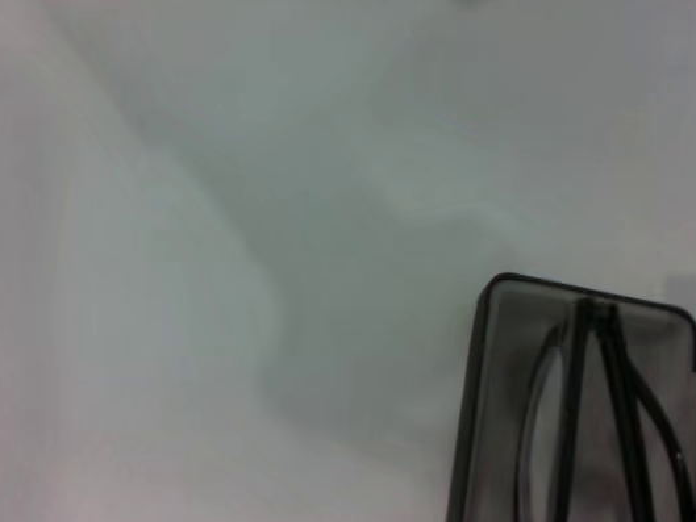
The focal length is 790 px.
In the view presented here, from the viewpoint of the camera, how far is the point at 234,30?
0.289m

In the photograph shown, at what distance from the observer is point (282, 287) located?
26.7 cm

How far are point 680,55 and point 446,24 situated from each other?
0.090 metres

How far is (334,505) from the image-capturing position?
25.1 cm

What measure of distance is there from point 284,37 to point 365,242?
3.25 inches

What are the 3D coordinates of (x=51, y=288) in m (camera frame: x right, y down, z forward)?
(-0.096, 0.009, 0.260)

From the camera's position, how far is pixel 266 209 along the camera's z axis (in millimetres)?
273

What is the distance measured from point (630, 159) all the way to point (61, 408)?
212 millimetres

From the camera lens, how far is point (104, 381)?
0.832 ft

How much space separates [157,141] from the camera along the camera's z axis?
0.276 m

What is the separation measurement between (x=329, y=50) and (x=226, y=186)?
64 millimetres

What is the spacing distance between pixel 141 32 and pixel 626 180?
182 mm

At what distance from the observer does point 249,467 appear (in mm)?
251

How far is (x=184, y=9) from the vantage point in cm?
28.9

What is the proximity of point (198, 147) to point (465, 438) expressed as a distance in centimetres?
13.3

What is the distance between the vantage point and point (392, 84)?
0.289 m

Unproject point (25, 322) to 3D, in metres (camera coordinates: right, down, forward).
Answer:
(-0.103, 0.020, 0.256)

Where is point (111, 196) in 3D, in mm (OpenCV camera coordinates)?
(-80, -22, 269)
